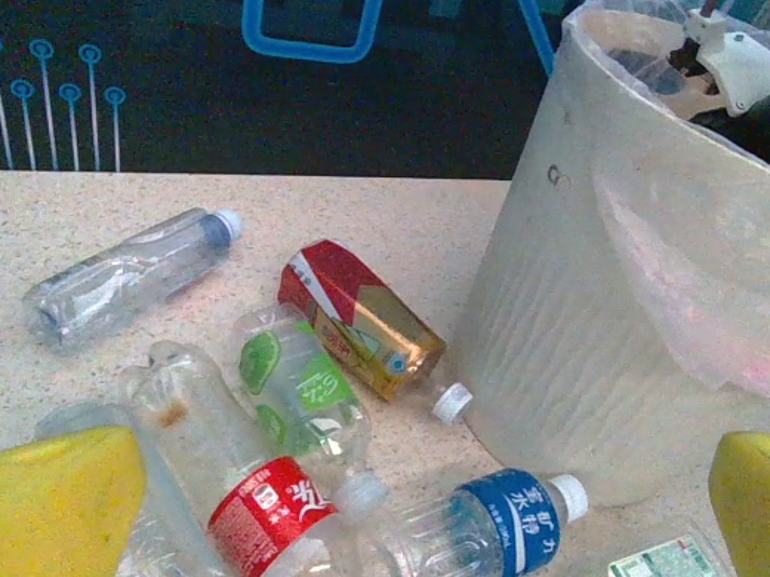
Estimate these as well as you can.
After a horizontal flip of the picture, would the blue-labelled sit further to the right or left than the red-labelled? left
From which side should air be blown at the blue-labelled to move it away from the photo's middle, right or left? left
